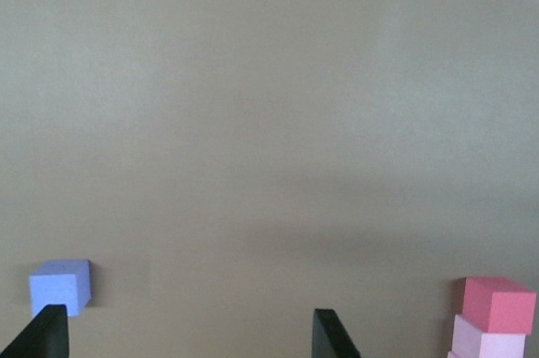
Along the line the hand is pointing, how far ahead of the fingertips does the purple block at x=60, y=288 lie?
0.373 meters

How far do I shift left or right to line up with the purple block at x=60, y=288?
left by 0.197 meters

